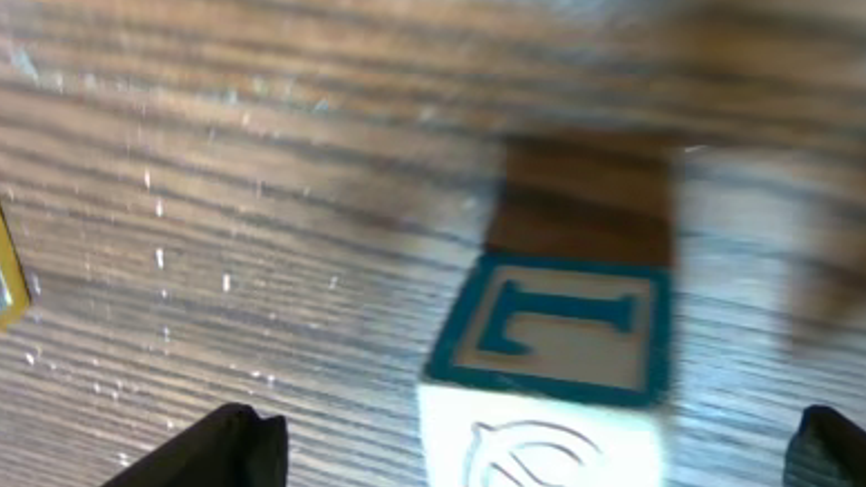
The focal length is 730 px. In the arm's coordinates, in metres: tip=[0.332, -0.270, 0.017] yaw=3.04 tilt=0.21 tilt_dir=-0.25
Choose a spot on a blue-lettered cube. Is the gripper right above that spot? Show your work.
Blue-lettered cube: pixel (543, 389)
Spot straight below the gripper: (502, 448)
Offset right in the image ≈ 0.006 m
Offset up in the image ≈ 0.016 m
Image right, in the arm's axes = (cos(yaw), sin(yaw)) = (cos(3.04), sin(3.04)) = (-0.995, 0.101)
Image up, in the arm's axes = (-sin(yaw), cos(yaw)) = (-0.101, -0.995)
Move = offset right × image right + offset up × image up = 0.006 × (-0.995, 0.101) + 0.016 × (-0.101, -0.995) = (-0.008, -0.015) m
Goal = tip + move = (0.332, -0.270) + (-0.008, -0.015) = (0.324, -0.285) m
Length of the move = √((-0.008)² + (-0.015)²) = 0.017 m
Lined up (within 0.02 m)? 0.017 < 0.02, so yes
